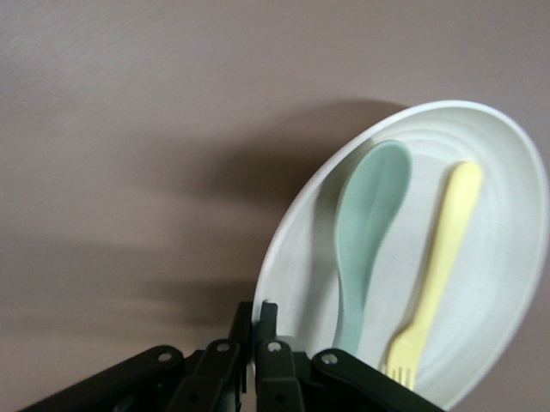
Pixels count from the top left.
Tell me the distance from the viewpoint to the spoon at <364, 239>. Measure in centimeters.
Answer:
17.9 cm
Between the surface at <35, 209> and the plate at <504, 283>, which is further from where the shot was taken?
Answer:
the plate at <504, 283>
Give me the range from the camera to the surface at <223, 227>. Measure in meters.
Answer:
0.187 m
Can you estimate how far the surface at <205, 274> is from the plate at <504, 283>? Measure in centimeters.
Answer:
20.0 cm
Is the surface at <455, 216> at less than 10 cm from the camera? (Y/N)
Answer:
N
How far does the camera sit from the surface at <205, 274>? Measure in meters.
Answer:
0.192 m
